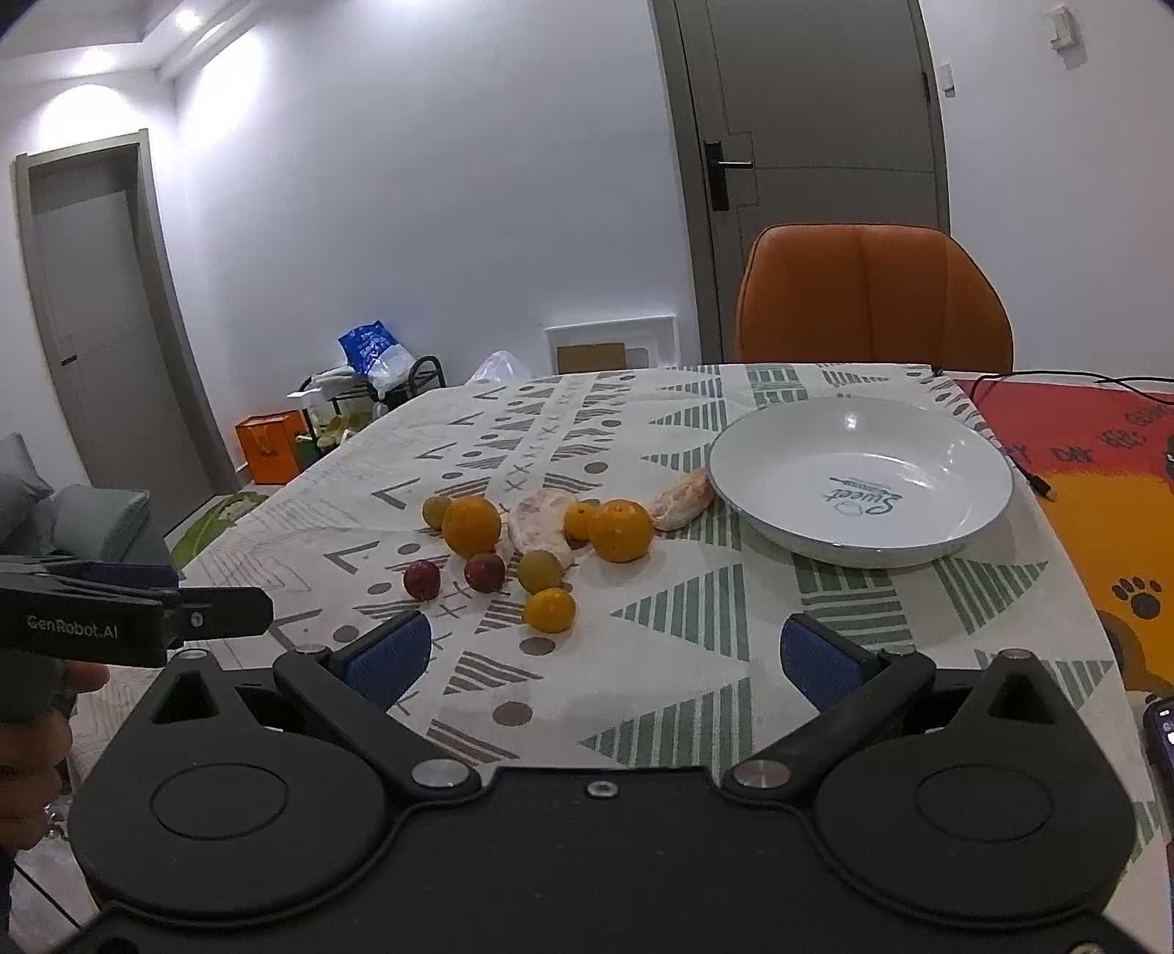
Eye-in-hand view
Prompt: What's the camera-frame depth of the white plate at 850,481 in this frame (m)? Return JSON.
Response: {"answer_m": 0.365}

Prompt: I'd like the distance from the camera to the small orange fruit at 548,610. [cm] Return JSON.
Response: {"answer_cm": 28.3}

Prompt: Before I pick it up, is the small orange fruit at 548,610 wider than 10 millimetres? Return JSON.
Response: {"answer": true}

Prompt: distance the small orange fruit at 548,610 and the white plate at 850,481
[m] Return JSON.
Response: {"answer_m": 0.231}

